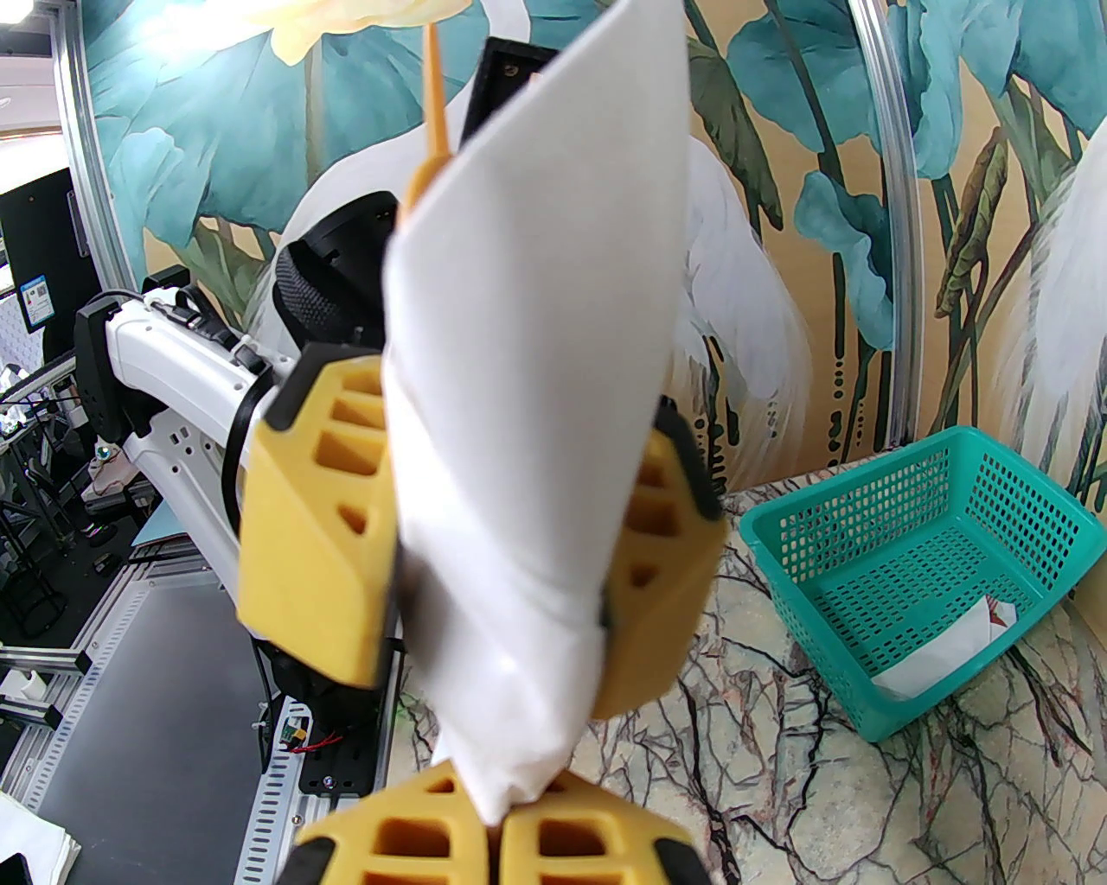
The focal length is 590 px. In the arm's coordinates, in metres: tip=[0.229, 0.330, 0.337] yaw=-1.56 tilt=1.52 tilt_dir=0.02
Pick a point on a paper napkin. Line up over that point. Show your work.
Paper napkin: pixel (537, 345)
Spot straight below the gripper: (512, 736)
Gap right in the image ≈ 0.015 m
Gap up in the image ≈ -0.003 m
Image right, in the arm's axes = (cos(yaw), sin(yaw)) = (cos(-1.56), sin(-1.56)) = (0.011, -1.000)
Image up, in the arm's axes = (-sin(yaw), cos(yaw)) = (1.000, 0.011)
Move = gap right · image right + gap up · image up = 0.015 · (0.011, -1.000) + (-0.003) · (1.000, 0.011) = (-0.003, -0.015) m
Goal = tip + move = (0.229, 0.330) + (-0.003, -0.015) = (0.226, 0.315) m
Length of the move = √((-0.003)² + (-0.015)²) = 0.015 m
Already lined up (within 0.02 m)? 0.015 < 0.02, so yes
